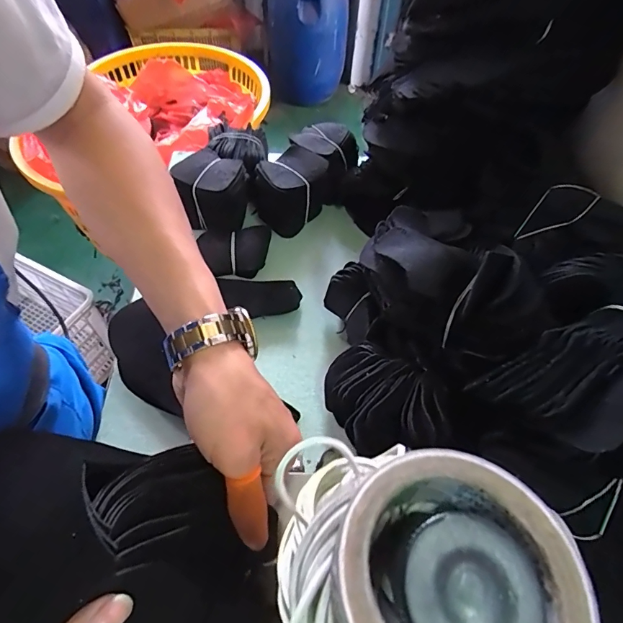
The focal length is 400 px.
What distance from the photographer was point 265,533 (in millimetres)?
241

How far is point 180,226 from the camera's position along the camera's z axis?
28.0 centimetres

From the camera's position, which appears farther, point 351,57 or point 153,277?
point 351,57

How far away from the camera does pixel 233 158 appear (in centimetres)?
55.2

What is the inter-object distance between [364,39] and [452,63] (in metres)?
1.71

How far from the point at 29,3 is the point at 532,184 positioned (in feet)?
1.52

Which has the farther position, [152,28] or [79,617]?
[152,28]

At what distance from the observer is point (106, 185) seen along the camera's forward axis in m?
0.28

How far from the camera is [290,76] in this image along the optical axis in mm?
1864

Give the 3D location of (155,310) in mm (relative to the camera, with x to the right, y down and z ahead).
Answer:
(-111, -1, 284)

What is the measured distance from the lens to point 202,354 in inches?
9.40

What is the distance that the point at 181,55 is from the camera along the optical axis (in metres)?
1.00

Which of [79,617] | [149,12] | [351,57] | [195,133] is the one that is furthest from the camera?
[351,57]

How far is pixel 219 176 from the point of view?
51.5 cm

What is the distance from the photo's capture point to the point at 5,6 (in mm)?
195

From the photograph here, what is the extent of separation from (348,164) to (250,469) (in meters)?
0.50

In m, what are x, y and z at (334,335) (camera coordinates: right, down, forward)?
(0.028, 0.030, 0.509)

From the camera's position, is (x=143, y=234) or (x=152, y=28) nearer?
(x=143, y=234)

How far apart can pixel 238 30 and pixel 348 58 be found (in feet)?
1.68

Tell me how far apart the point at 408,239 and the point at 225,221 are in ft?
0.91

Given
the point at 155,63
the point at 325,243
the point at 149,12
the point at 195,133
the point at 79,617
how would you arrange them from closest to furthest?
1. the point at 79,617
2. the point at 325,243
3. the point at 195,133
4. the point at 155,63
5. the point at 149,12

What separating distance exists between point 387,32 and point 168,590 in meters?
2.07

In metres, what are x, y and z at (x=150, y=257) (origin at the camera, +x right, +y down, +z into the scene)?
(-0.111, -0.037, 0.274)
